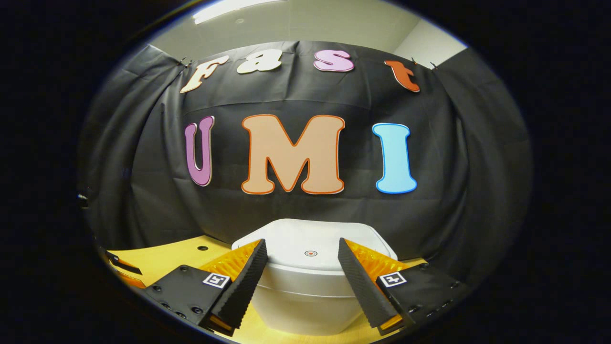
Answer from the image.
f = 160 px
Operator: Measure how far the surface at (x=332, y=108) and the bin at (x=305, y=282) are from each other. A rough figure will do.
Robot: 21 in
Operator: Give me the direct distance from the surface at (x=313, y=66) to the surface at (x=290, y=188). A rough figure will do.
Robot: 23 in
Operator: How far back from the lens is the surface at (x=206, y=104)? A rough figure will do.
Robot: 20 in
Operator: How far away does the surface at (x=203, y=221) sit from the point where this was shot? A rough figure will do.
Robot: 23 in
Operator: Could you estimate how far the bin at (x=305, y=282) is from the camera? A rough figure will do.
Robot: 5 in
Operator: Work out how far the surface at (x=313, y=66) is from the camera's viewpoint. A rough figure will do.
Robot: 20 in
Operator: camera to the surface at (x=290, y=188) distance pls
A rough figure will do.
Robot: 20 in
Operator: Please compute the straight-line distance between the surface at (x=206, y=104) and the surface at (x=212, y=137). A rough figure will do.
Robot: 8 in
